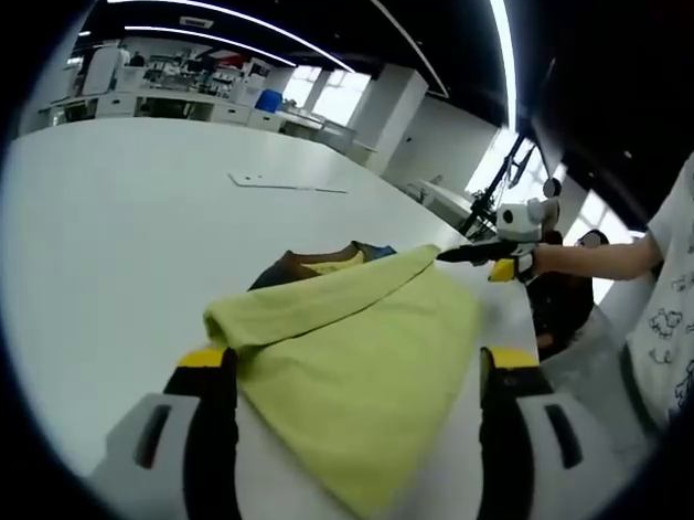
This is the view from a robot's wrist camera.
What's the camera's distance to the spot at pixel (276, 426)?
4.2 in

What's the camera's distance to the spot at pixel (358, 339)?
7.5 in

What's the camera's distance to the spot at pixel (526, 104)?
89.2 in

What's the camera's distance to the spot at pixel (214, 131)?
22.4 in

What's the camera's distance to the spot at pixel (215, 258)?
7.9 in

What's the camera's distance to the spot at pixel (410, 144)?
184.8 in

